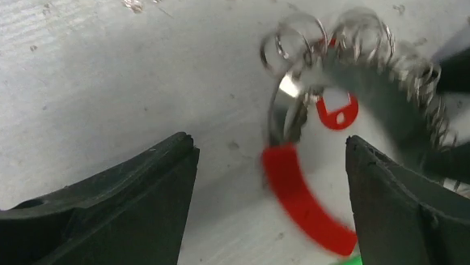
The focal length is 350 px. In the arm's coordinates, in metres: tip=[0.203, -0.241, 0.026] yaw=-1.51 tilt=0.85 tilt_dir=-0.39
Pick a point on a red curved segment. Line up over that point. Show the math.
Red curved segment: at (333, 236)
Where the gripper would land: (252, 131)
Error right in the image ≈ 0.048 m
Error up in the image ≈ -0.064 m
Image right, in the arm's axes = (cos(yaw), sin(yaw)) = (cos(-1.51), sin(-1.51)) = (0.061, -0.998)
Image up, in the arm's axes = (-sin(yaw), cos(yaw)) = (0.998, 0.061)
Move = error right * image right + error up * image up = 0.048 * (0.061, -0.998) + (-0.064) * (0.998, 0.061) = (-0.061, -0.052) m
New position = tip + move = (0.203, -0.241) + (-0.061, -0.052) = (0.142, -0.293) m
Distance to move = sqrt((-0.061)^2 + (-0.052)^2) = 0.080 m
Lined up to begin with (within 0.02 m)? 0.080 >= 0.02, so no
